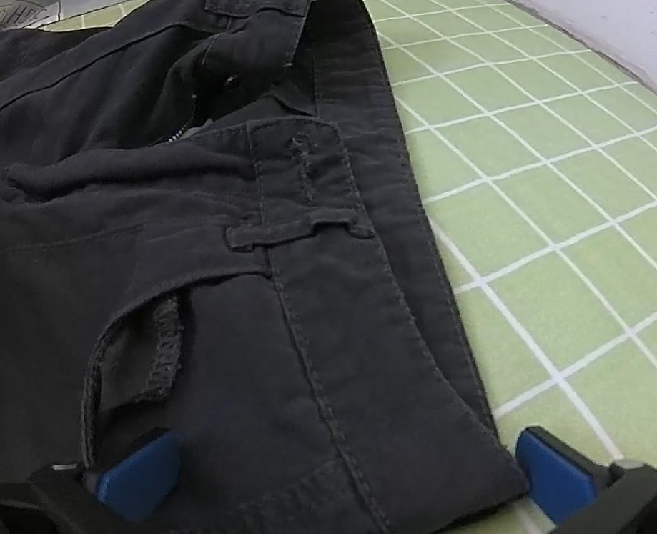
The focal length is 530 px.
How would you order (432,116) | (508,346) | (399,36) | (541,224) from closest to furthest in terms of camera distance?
(508,346), (541,224), (432,116), (399,36)

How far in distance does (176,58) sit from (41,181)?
3.43 inches

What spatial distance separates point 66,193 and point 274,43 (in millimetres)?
120

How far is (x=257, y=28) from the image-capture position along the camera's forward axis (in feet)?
0.797

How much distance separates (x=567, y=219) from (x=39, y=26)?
47.7 centimetres

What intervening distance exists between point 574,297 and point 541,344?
0.097 ft

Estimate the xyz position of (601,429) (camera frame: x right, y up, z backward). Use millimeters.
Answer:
(93, -55, -157)

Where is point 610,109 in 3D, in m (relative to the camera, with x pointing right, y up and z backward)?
(0.174, 0.102, -0.287)

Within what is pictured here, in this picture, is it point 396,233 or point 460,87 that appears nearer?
point 396,233

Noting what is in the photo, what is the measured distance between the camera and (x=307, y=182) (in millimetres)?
211

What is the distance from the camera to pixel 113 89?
23.2 centimetres

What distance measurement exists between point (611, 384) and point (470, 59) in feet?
0.778

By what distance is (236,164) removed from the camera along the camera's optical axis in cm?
21.3

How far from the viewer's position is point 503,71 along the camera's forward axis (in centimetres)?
31.2

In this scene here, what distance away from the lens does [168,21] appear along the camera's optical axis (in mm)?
233

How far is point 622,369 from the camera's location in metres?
0.173

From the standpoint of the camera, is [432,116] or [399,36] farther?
[399,36]

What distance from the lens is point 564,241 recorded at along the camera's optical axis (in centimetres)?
21.3

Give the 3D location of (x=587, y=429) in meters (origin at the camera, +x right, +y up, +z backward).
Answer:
(0.087, -0.054, -0.157)

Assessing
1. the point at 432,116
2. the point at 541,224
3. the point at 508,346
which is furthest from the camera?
the point at 432,116

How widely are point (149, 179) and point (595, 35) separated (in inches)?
13.29

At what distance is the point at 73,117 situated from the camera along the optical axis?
0.745 feet

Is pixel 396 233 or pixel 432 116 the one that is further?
pixel 432 116
